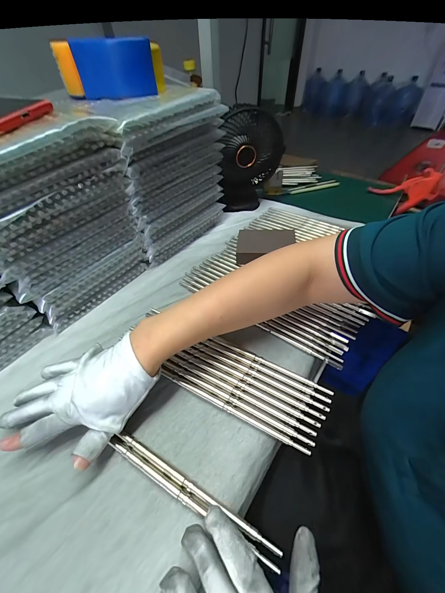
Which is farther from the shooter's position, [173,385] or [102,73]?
[102,73]

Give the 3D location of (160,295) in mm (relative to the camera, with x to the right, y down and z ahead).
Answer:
(-98, -1, 413)

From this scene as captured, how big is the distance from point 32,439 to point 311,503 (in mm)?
295

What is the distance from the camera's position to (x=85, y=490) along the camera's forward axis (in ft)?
0.796

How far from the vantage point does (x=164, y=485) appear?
0.238 m

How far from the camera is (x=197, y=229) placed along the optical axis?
0.509m

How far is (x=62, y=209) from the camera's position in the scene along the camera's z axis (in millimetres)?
312

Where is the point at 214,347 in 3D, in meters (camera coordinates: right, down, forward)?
(-0.010, 0.066, 0.336)

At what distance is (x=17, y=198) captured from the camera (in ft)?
0.891

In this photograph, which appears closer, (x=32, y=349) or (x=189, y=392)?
(x=189, y=392)

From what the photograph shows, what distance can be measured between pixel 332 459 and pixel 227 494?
0.507 ft

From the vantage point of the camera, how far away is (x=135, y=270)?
1.478 feet

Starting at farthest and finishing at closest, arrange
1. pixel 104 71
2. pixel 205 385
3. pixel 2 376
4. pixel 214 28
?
pixel 214 28
pixel 104 71
pixel 2 376
pixel 205 385

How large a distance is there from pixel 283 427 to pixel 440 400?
0.135 m

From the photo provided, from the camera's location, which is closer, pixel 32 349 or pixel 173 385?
pixel 173 385

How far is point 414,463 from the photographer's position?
7.70 inches

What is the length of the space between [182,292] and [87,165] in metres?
0.208

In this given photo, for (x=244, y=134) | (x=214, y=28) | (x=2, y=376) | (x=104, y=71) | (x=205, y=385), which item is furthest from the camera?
(x=214, y=28)

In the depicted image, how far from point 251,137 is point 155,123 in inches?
9.48

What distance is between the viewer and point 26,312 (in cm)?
34.4

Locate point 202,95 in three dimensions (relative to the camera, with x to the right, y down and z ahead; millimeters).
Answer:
(-29, -285, 372)

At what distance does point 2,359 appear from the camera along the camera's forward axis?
339mm

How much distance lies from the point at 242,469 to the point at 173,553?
82 millimetres
